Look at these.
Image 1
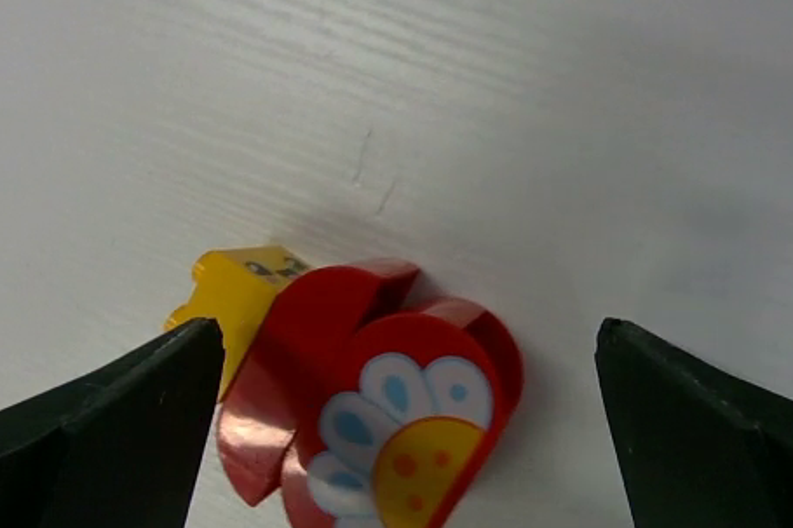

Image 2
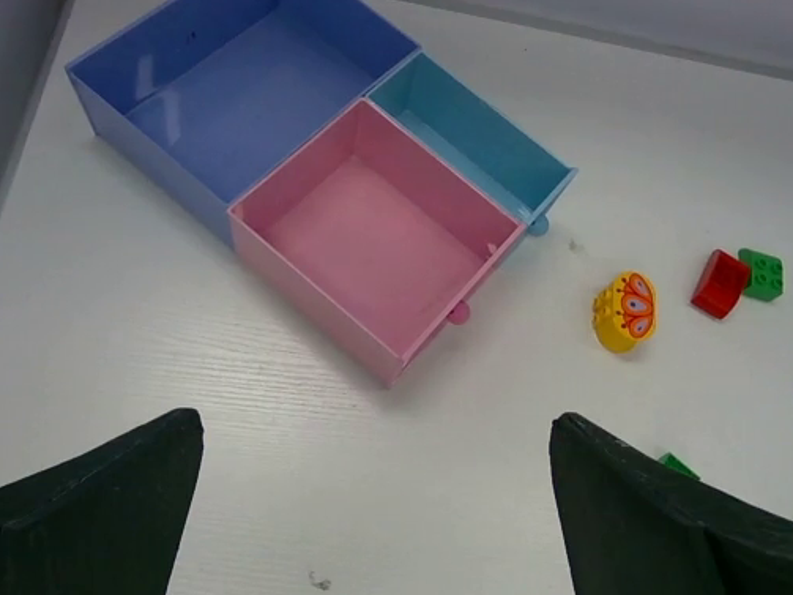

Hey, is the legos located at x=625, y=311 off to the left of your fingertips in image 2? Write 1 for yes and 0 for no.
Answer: 0
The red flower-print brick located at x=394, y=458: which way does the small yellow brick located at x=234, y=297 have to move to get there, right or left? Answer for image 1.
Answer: right
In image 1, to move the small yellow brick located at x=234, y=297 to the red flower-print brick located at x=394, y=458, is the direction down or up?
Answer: down
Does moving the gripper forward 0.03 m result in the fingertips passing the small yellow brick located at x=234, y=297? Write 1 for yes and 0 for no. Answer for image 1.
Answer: 1
